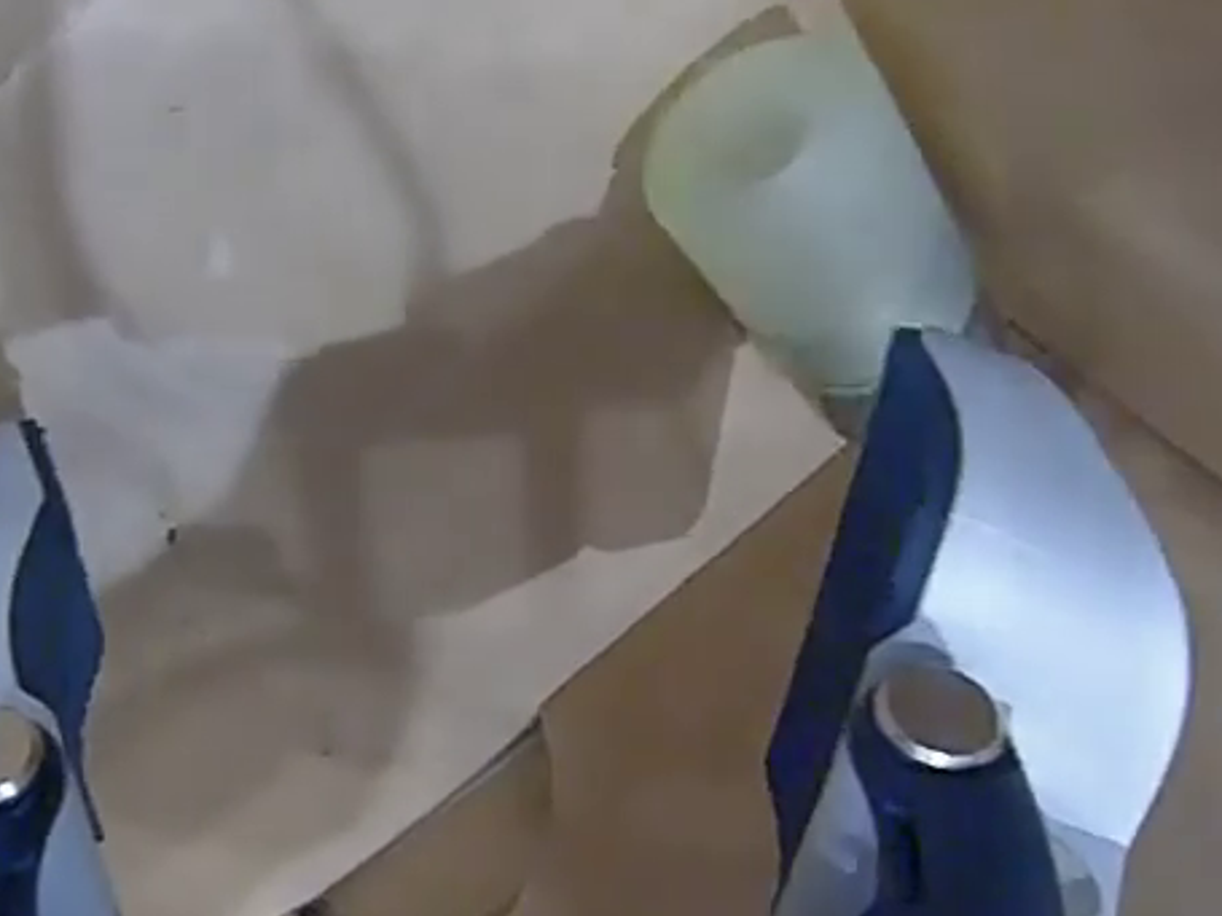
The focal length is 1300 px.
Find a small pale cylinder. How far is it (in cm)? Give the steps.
Pixel: (782, 186)
Edges: (716, 291), (914, 143)
Apparent size = sqrt((914 - 716)**2 + (291 - 143)**2) = 247 px
Real size ~ 2.5 cm
Distance from the camera = focal length * real size / apparent size = 1300 * 2.5 / 247 = 13.2 cm
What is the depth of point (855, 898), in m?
0.083
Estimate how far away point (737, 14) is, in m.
0.133
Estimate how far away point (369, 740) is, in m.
0.179
